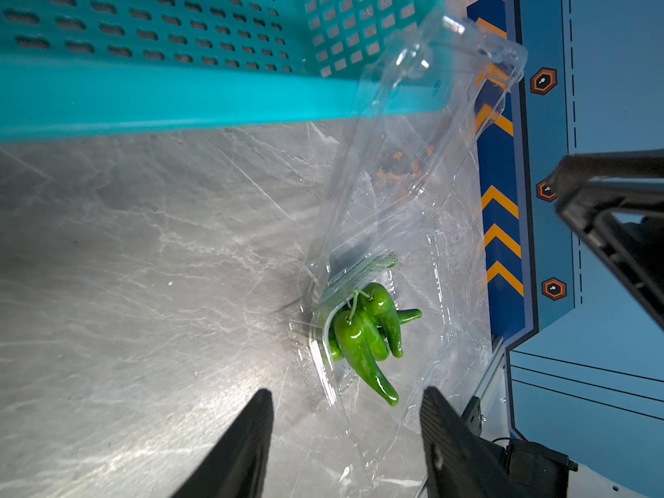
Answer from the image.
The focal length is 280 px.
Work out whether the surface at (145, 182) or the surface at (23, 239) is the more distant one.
the surface at (145, 182)
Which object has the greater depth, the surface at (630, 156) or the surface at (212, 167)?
the surface at (212, 167)
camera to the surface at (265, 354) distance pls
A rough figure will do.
8 inches
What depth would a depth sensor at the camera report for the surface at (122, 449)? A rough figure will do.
6 inches
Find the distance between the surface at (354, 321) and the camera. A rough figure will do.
9 inches
